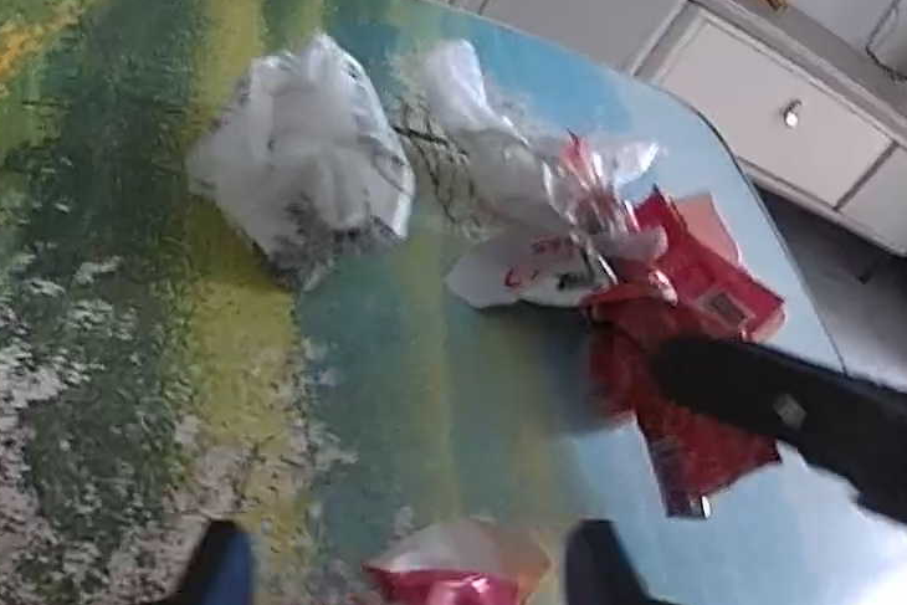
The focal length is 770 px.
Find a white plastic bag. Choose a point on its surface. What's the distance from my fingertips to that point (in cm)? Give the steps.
Where the fingertips would meet: at (407, 534), depth: about 13.1 cm
White plastic bag: at (306, 169), depth: about 17.6 cm
Forward = object depth - fingertip depth = 17.6 - 13.1 = 4.5 cm
Right of the fingertips: about -2.4 cm
Down from the fingertips: about -7.4 cm
Distance = sqrt(forward^2 + right^2 + down^2) = sqrt(4.5^2 + (-2.4)^2 + (-7.4)^2) = 9.0 cm
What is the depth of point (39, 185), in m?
0.20
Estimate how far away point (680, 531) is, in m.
0.22
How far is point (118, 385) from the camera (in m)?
0.17
